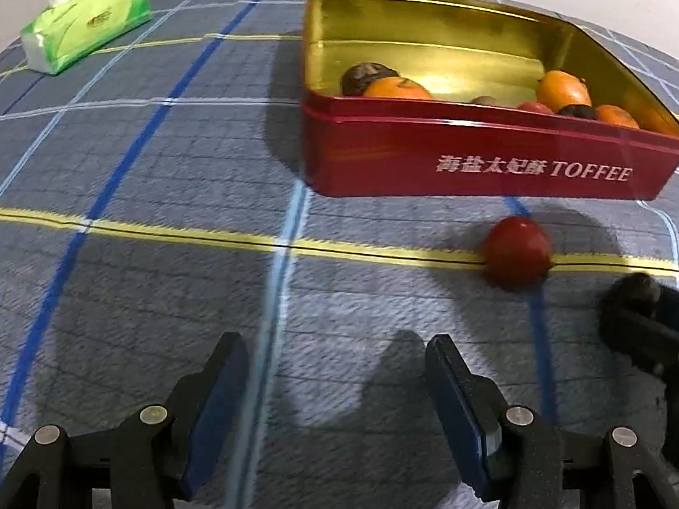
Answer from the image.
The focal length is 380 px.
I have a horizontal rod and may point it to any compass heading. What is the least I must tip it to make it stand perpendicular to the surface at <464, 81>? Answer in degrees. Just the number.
89
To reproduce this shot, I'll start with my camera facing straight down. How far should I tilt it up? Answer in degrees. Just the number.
35
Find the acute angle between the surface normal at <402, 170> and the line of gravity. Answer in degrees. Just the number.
88
